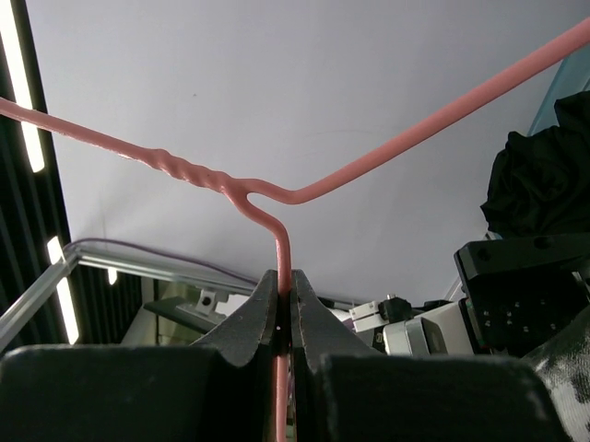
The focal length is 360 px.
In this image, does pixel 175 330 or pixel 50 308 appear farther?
pixel 175 330

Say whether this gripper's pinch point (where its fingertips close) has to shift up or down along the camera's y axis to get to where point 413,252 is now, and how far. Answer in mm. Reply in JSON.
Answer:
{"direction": "down", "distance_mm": 44}

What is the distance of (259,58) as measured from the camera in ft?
1.974

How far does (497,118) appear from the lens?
2.017 ft

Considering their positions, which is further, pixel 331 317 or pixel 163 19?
pixel 163 19

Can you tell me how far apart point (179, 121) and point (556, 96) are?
626mm

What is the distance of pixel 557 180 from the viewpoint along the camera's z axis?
409 mm

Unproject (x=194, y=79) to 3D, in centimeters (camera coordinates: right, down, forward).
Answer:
(-17.6, -25.5, 63.2)

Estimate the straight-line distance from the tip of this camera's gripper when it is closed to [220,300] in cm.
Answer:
79.6

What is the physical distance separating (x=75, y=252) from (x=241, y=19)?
640 millimetres

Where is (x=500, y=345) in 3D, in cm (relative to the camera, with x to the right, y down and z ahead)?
(12.0, 7.1, 20.8)

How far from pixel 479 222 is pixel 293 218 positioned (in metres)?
0.391

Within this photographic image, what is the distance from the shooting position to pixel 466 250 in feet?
0.728

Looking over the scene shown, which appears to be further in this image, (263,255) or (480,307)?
(263,255)

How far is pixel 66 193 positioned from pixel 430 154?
0.763 meters

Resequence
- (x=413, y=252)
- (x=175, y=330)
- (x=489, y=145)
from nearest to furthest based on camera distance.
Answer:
1. (x=489, y=145)
2. (x=413, y=252)
3. (x=175, y=330)

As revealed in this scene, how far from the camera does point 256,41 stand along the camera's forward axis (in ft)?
1.921

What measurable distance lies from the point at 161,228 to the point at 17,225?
2.078 metres

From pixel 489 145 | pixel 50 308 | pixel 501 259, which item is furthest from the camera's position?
pixel 50 308

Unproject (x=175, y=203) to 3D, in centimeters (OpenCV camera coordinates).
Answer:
(-25.9, -4.6, 78.3)

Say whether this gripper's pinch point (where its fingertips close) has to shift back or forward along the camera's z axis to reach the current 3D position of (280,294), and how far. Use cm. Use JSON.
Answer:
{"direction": "back", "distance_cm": 3.5}

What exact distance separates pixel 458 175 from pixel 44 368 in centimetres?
74.7

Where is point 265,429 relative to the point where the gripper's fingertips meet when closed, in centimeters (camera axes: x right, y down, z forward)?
(-0.2, 1.7, -8.4)

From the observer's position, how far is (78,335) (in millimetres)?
3239

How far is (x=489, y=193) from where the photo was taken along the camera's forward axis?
22.99 inches

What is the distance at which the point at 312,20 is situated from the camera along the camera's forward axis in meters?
0.555

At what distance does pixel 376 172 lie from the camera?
70.1 centimetres
